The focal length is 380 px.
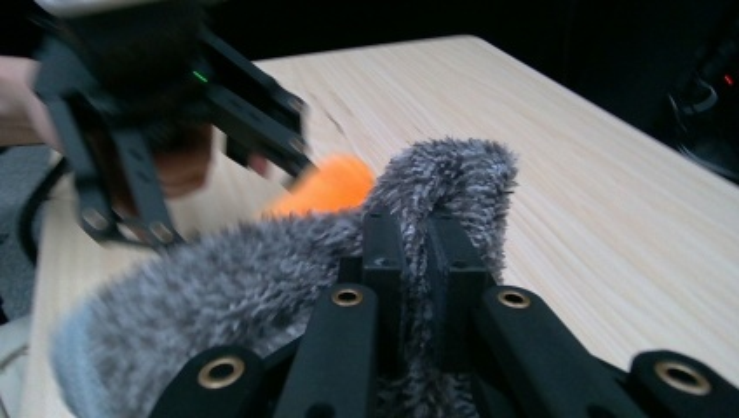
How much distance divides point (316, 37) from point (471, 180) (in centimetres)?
65.5

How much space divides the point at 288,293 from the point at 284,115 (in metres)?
0.114

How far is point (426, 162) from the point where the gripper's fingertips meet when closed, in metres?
0.024

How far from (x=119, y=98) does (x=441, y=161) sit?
13.0 cm

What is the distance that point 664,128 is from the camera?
1496 mm

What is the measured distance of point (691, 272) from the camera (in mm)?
298

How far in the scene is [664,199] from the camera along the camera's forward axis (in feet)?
1.193

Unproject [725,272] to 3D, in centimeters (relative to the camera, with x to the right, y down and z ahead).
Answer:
(28.5, 5.1, 30.1)

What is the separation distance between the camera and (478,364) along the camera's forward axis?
0.233 ft

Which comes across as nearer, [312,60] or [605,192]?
[605,192]

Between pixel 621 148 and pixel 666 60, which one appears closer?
pixel 621 148

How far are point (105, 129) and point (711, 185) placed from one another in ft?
1.690

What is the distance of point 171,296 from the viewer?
9.0 centimetres

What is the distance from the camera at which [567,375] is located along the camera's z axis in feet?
0.168

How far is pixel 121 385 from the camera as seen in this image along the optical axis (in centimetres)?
8.1

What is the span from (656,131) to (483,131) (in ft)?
4.945

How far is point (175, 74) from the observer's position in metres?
0.165

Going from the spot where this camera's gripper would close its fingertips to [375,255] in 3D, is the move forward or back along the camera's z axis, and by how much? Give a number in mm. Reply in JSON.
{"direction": "back", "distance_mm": 34}

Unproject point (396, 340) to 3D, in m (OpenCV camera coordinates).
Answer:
(0.006, 0.027, 0.076)

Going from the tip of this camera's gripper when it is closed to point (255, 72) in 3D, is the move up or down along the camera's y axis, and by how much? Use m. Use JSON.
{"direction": "up", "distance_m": 0.072}

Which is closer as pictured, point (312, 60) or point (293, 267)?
point (293, 267)

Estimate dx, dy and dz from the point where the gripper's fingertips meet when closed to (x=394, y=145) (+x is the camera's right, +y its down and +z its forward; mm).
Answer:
(18, -72, 282)

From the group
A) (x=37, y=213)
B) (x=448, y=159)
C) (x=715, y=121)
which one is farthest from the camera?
(x=715, y=121)

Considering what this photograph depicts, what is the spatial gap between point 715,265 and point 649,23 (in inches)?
54.79

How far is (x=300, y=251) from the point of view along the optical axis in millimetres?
101

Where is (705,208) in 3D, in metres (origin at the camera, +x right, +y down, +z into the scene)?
(0.320, -0.001, 0.358)

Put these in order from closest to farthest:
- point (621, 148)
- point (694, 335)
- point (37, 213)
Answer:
point (694, 335), point (37, 213), point (621, 148)
